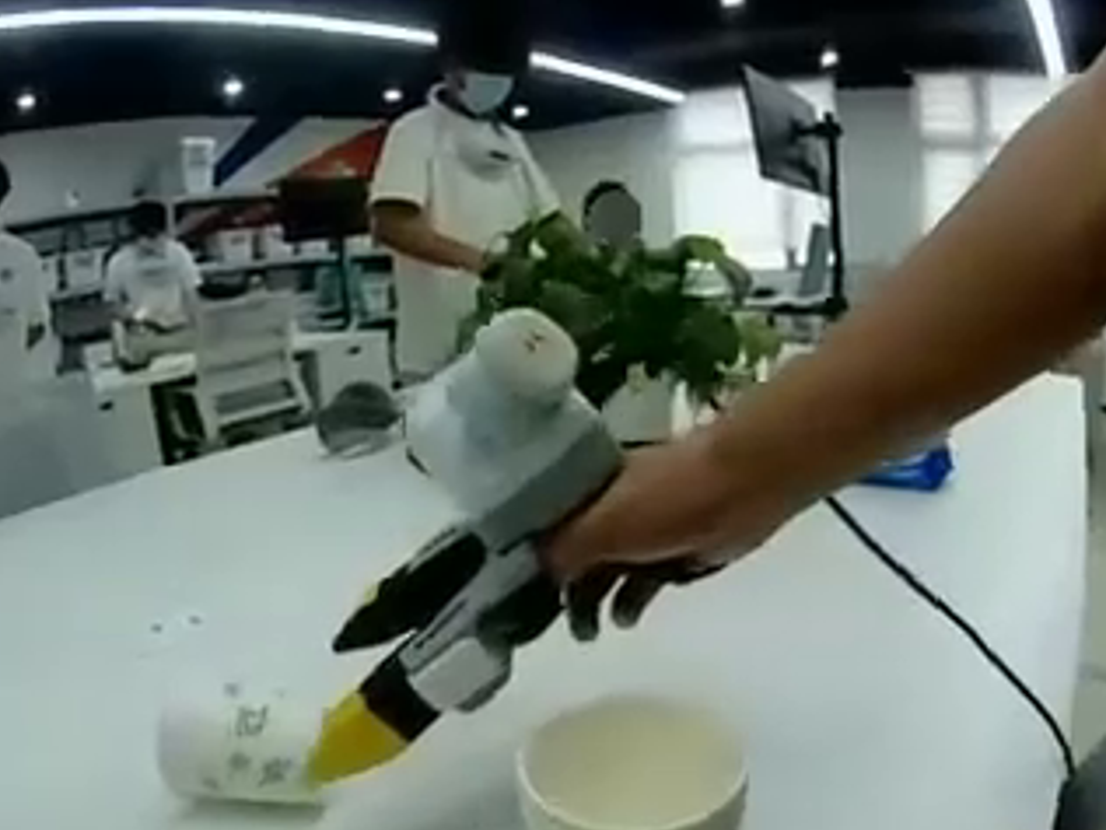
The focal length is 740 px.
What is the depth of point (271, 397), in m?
3.052
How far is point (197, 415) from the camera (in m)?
2.820
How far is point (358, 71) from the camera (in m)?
5.029
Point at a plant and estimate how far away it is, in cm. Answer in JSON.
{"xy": [628, 309], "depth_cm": 82.6}
